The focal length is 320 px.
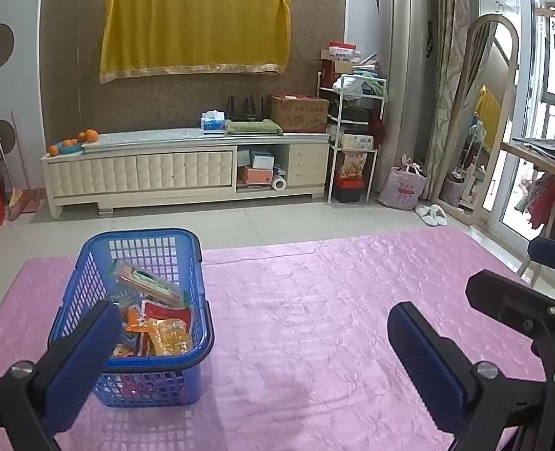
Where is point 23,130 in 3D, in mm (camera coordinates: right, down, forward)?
(-1514, -552, 1388)

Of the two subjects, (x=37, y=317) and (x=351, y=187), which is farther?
(x=351, y=187)

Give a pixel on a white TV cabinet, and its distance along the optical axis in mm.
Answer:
[186, 173], 1610 mm

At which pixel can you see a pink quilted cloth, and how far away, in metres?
[325, 327], 0.484 metres

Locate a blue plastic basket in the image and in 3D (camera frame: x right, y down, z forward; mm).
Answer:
(145, 243), at (-196, 28, 446)

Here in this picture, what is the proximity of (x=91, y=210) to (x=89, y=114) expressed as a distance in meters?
0.579

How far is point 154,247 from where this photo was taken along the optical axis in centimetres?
45.5

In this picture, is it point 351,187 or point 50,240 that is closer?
point 50,240

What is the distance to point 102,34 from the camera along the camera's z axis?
1332 mm

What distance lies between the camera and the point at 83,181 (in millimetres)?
1442

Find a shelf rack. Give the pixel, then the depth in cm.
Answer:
[337,147], 176.6 cm

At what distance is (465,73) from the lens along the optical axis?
161.7cm

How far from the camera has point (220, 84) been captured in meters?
1.694

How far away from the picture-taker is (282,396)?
0.369 metres

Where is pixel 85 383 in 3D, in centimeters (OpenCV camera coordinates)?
(-5.7, 5.0, 7.5)

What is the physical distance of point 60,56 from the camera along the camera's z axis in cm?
130.2

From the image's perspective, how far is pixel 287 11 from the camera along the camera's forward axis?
4.881 feet

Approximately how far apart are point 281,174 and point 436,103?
3.673 feet

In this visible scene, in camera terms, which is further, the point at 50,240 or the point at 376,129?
the point at 376,129

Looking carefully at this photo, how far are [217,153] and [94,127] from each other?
795 mm

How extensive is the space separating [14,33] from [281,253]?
193.5 centimetres
